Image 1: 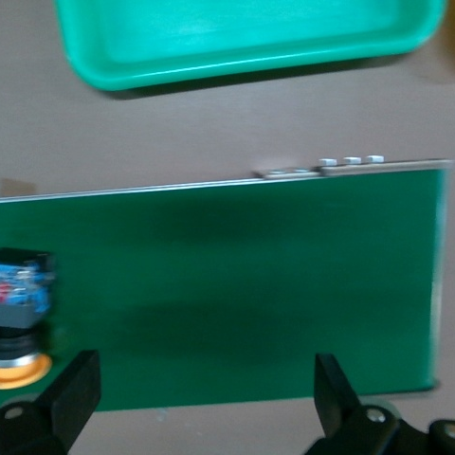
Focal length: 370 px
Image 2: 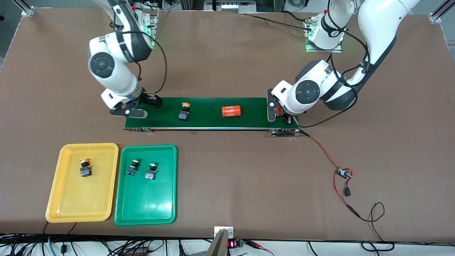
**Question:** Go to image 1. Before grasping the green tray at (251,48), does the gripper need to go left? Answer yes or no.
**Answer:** no

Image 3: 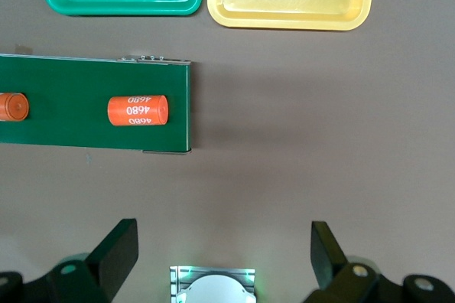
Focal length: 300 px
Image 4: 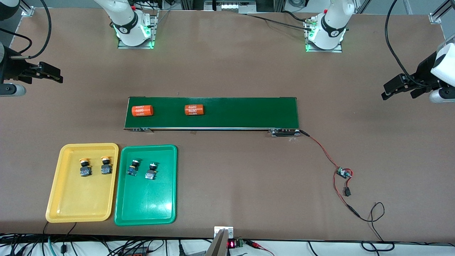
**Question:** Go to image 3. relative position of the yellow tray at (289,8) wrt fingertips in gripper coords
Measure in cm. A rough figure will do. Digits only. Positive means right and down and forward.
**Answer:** (9, -21, 37)

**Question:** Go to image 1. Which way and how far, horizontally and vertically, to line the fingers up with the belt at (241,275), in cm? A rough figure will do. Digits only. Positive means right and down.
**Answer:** (2, -2)

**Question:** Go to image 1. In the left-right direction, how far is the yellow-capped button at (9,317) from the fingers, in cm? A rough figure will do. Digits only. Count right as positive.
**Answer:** -12

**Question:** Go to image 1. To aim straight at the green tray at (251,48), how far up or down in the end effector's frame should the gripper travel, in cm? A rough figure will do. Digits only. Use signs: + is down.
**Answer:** -18

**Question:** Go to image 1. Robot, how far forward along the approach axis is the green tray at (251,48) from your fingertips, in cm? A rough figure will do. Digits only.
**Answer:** 12

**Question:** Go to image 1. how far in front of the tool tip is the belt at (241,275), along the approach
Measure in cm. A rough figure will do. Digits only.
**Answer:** 7

